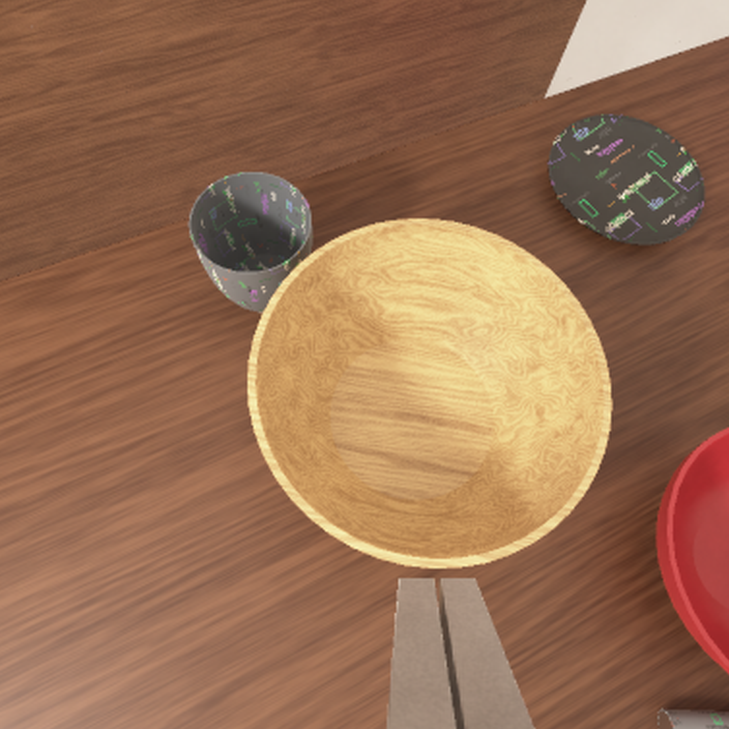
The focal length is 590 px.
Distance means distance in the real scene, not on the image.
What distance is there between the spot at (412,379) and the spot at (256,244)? 16 centimeters
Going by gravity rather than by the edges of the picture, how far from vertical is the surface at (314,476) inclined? 29°
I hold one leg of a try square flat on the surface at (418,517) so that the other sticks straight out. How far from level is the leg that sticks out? 37°
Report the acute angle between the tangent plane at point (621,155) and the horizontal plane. 0°
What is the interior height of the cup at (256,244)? 8 centimeters
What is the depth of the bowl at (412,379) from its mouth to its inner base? 9 centimeters
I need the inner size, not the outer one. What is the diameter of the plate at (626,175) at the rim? 13 centimeters
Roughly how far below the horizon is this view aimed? 70°
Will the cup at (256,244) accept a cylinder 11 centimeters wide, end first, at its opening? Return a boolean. false
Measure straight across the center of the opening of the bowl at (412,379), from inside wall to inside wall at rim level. 19 centimeters
